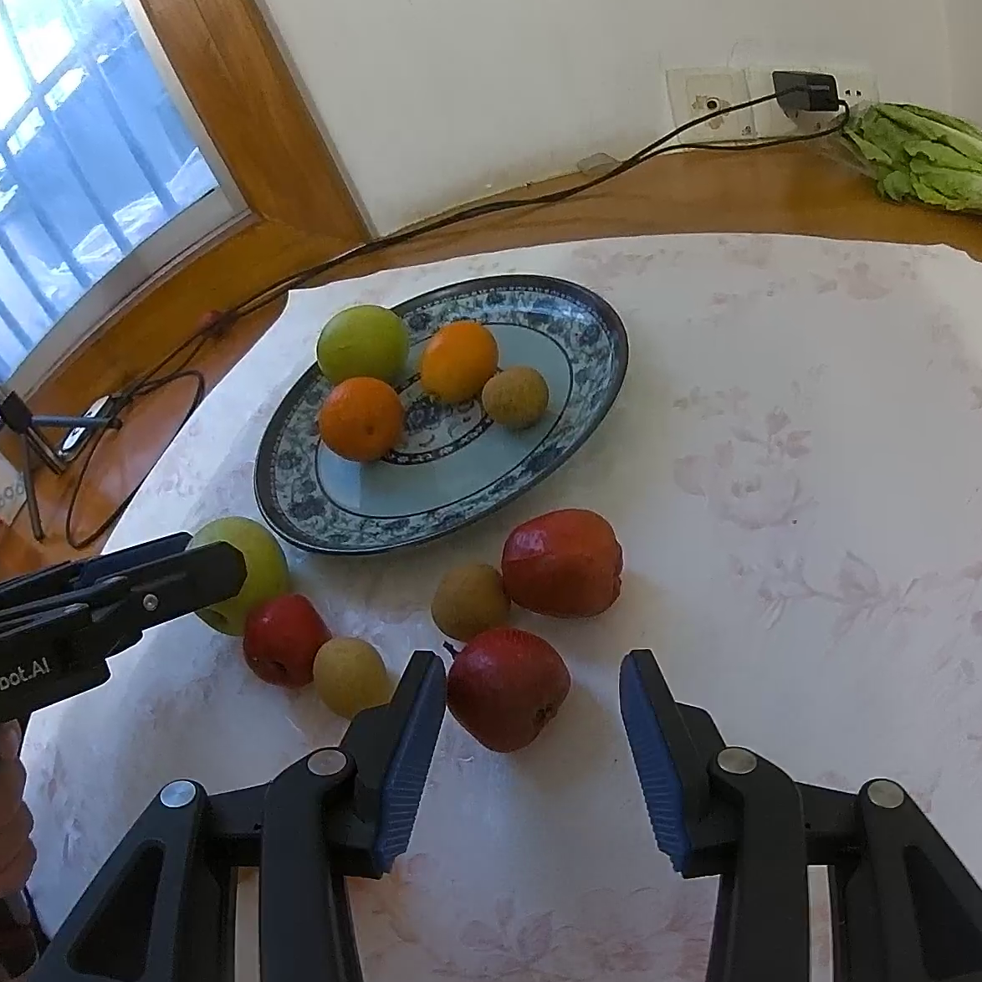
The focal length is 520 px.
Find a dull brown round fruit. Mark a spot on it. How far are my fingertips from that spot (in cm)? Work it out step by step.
Where the fingertips would meet: pixel (540, 674), depth ≈ 12.9 cm
Dull brown round fruit: pixel (472, 602), depth ≈ 14.4 cm
Forward = object depth - fingertip depth = 14.4 - 12.9 = 1.5 cm
Right of the fingertips ≈ -1.9 cm
Down from the fingertips ≈ -1.7 cm
Straight-line distance = √(forward² + right² + down²) = √(1.5² + (-1.9)² + (-1.7)²) = 3.0 cm
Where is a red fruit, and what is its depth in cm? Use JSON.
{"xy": [508, 681], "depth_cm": 11.3}
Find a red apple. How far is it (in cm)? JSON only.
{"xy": [285, 636], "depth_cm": 14.7}
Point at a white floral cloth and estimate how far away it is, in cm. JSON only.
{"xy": [894, 508], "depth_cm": 14.0}
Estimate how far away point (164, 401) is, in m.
0.394
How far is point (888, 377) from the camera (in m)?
0.169
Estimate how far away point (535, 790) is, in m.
0.126
